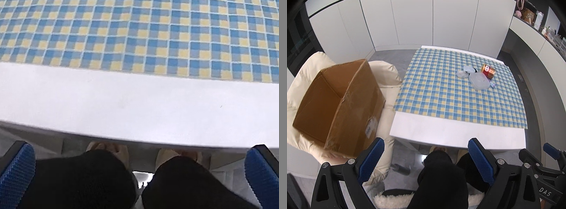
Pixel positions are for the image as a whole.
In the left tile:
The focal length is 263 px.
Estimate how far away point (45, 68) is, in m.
0.360
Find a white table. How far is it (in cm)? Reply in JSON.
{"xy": [129, 107], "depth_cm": 32.9}
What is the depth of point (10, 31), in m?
0.393
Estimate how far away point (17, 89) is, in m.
0.348
